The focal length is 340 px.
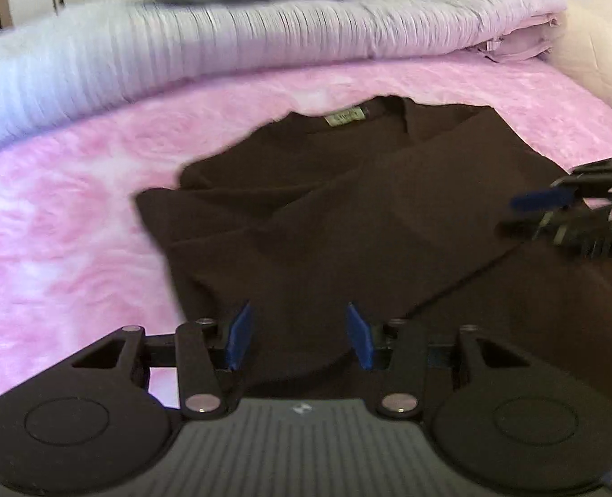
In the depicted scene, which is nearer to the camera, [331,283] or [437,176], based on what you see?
[331,283]

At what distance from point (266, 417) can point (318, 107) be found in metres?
0.391

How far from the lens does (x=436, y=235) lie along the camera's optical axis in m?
0.264

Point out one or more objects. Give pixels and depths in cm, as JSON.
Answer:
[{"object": "dark brown shirt", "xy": [331, 208], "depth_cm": 26.4}, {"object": "folded pale lilac duvet", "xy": [219, 41], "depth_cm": 38.3}, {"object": "pink bed cover", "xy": [60, 218], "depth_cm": 25.4}]

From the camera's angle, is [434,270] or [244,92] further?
[244,92]

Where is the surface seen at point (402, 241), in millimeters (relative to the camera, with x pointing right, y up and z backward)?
(75, 5, -254)

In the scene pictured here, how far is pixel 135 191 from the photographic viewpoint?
0.922 ft

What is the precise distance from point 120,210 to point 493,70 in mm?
790

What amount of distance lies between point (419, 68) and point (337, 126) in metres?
0.310

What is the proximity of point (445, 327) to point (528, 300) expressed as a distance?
0.323 ft

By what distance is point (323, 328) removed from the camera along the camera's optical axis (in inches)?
7.92

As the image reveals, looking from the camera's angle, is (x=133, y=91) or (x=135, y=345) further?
(x=133, y=91)

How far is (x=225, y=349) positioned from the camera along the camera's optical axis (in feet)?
0.311

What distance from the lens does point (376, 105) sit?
1.282 feet

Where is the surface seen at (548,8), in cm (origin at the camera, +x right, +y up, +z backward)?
(75.7, 72.7, -61.4)

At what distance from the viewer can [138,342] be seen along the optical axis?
85 mm

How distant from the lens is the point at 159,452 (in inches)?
1.83

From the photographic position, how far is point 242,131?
0.348 meters
